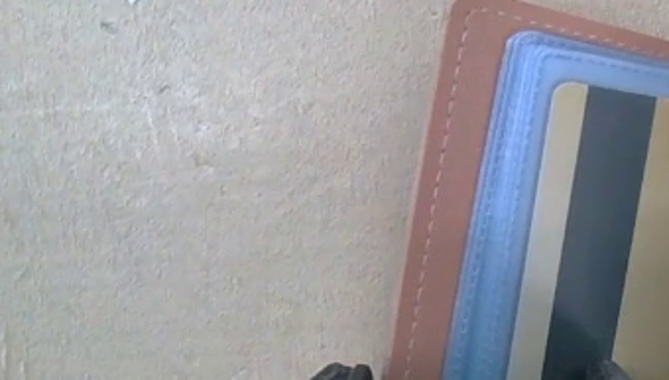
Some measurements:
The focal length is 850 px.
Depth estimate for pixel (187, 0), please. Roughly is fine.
around 18 centimeters
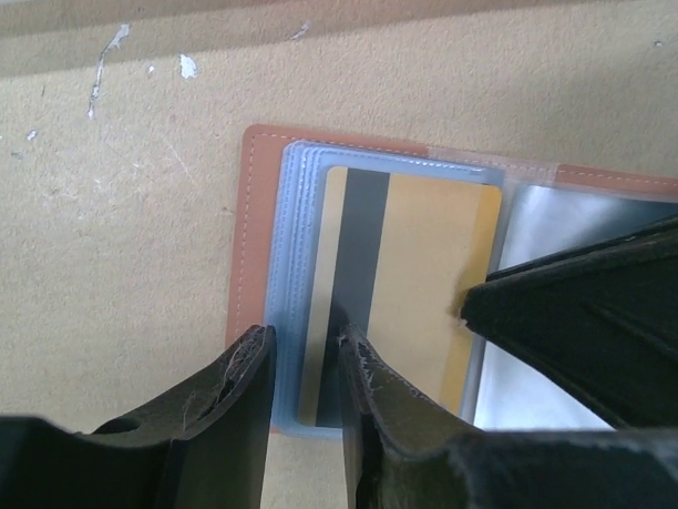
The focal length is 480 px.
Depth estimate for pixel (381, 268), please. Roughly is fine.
around 15 centimeters
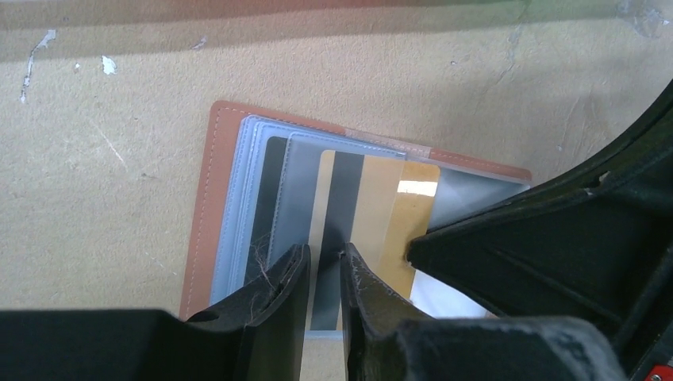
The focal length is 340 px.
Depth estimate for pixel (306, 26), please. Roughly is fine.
around 15 centimeters
